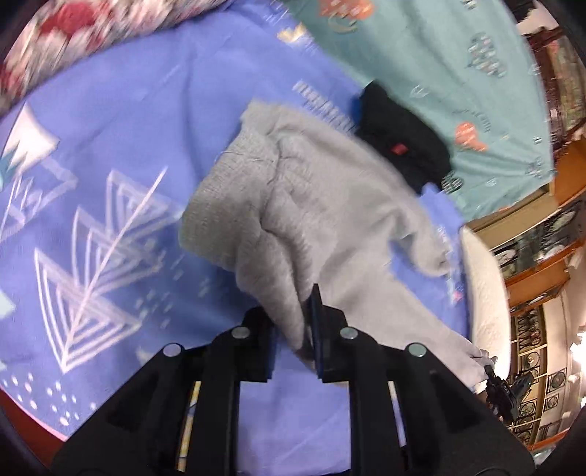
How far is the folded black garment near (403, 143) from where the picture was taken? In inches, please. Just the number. 14.5
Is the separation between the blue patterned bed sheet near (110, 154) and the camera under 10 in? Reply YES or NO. YES
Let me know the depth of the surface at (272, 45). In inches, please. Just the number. 13.7
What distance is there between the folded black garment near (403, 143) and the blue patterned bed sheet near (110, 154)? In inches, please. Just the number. 17.8
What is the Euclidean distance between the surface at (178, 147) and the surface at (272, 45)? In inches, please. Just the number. 13.5
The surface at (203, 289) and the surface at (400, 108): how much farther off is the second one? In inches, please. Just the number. 8.4
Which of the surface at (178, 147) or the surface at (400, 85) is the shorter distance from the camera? surface at (178, 147)
